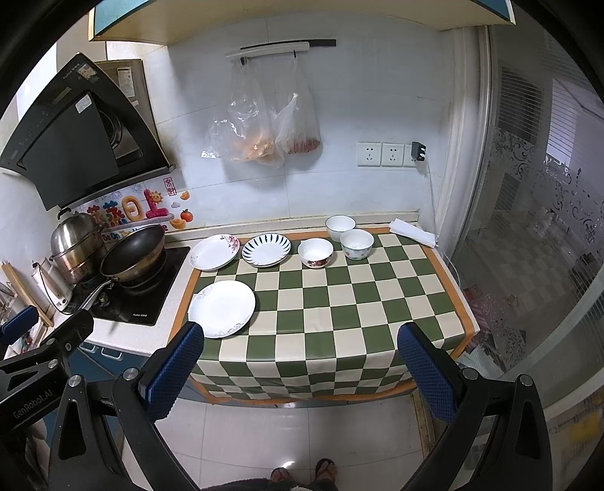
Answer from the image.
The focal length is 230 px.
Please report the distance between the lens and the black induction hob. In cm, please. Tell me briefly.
Around 68.2 cm.
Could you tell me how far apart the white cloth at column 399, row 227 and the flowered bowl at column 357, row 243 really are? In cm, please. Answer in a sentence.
I'd say 21.7 cm.
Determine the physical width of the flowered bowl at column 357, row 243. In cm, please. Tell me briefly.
Just about 10.6 cm.
